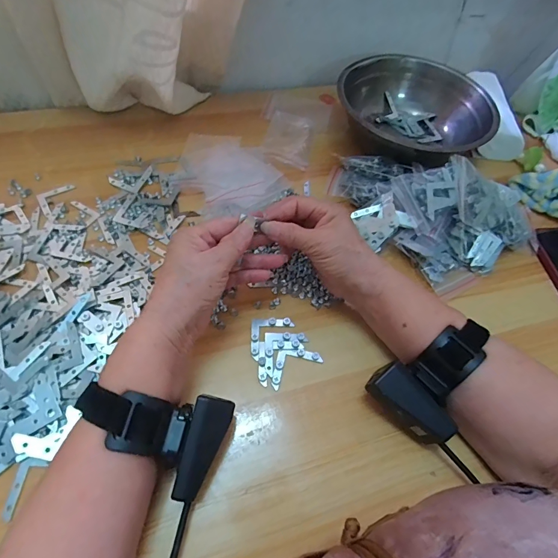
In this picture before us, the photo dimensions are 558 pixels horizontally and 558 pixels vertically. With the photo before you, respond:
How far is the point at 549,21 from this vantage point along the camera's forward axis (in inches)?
23.85

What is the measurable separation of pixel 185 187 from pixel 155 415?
0.293 metres

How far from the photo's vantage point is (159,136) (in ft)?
1.659

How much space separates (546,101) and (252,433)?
2.038 feet

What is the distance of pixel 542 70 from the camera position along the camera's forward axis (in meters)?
0.533

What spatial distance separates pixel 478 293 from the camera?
40.6 cm

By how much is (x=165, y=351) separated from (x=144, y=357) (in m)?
0.014

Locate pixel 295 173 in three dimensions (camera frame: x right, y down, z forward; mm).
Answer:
(22, -140, 483)

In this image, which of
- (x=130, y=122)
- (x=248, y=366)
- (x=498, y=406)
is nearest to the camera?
(x=498, y=406)

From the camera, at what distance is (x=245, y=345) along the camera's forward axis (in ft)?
1.124

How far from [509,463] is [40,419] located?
37.1 centimetres

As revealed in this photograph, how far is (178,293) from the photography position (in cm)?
26.1

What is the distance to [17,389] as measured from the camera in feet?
0.979

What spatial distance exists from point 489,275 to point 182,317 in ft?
1.144

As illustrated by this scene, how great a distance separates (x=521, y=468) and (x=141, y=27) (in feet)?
1.776

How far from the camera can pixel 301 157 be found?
1.634 ft

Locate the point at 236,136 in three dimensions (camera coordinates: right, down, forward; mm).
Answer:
(-58, -197, 500)

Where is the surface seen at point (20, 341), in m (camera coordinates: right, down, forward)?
(-0.230, 0.055, 0.323)

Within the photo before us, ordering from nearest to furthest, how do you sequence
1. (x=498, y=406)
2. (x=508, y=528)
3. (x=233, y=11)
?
1. (x=508, y=528)
2. (x=498, y=406)
3. (x=233, y=11)

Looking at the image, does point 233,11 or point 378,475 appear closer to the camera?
point 378,475

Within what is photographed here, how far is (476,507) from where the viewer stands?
18.7cm

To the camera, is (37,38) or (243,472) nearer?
(243,472)

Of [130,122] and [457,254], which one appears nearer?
[457,254]
